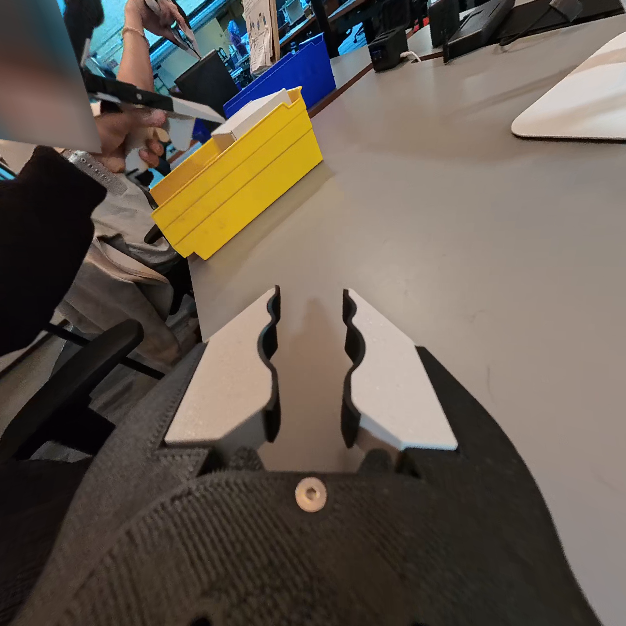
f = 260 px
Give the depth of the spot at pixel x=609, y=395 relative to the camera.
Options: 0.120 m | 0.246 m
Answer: 0.120 m
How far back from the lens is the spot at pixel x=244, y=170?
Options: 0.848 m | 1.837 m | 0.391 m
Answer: 0.391 m
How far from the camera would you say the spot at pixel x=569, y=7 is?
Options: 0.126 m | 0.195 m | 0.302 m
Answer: 0.302 m
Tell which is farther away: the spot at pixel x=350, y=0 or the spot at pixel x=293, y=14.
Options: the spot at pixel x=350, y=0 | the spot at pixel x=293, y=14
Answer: the spot at pixel x=293, y=14
